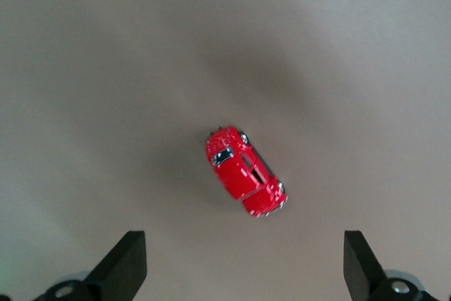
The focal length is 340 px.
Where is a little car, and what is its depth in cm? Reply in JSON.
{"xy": [240, 167], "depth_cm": 32.0}
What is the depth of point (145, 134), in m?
0.365
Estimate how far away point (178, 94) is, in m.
0.345
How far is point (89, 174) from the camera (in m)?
0.391
